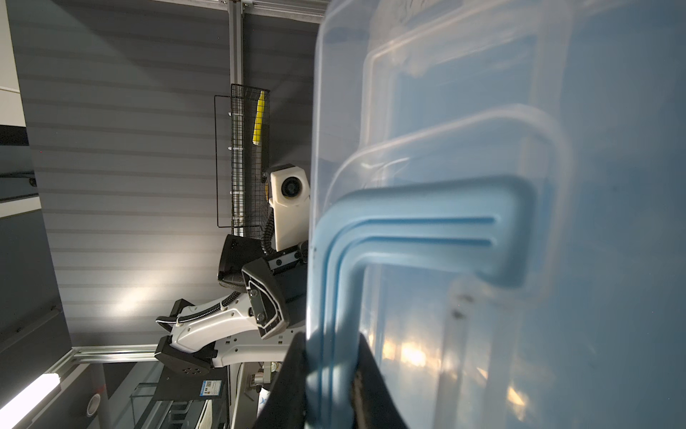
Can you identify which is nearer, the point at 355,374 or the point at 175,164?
the point at 355,374

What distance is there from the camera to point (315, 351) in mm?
73

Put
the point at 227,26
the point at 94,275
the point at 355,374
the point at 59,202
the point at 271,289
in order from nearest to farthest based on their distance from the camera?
the point at 355,374 < the point at 271,289 < the point at 227,26 < the point at 59,202 < the point at 94,275

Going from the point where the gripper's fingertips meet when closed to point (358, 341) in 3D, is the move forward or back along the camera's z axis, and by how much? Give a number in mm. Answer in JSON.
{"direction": "back", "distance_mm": 21}

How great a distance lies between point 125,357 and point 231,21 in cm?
104.7

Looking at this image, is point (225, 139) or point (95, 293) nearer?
point (225, 139)

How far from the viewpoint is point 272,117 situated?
2.373 feet

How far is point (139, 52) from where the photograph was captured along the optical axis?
0.653 meters

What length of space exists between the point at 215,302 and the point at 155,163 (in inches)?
20.71

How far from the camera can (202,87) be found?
0.687 m

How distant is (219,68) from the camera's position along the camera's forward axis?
680 mm

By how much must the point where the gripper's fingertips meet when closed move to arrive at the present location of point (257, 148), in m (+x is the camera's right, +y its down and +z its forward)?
(-0.178, -0.190, 0.496)

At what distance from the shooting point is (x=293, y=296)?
0.791 ft

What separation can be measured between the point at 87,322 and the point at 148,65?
0.790 meters

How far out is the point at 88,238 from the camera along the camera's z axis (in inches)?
28.85

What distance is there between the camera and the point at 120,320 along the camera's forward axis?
0.795 metres

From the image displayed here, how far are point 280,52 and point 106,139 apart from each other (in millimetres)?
549

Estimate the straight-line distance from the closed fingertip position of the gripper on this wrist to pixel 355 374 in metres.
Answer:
0.029

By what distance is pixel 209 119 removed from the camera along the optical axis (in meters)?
0.706

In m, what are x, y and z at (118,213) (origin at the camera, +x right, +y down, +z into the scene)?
(-0.644, 0.011, 0.728)

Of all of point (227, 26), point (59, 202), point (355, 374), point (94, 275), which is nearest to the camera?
point (355, 374)

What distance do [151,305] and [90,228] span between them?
0.285 metres

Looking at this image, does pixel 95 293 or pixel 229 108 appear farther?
pixel 95 293

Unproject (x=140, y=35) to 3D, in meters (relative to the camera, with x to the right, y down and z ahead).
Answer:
(-0.511, -0.439, 0.646)

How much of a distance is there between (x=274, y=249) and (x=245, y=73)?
59.1 centimetres

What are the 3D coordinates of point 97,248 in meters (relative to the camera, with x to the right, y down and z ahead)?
(-0.720, 0.114, 0.742)

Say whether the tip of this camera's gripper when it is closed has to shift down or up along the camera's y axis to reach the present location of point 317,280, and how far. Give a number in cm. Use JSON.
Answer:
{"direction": "up", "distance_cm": 3.0}
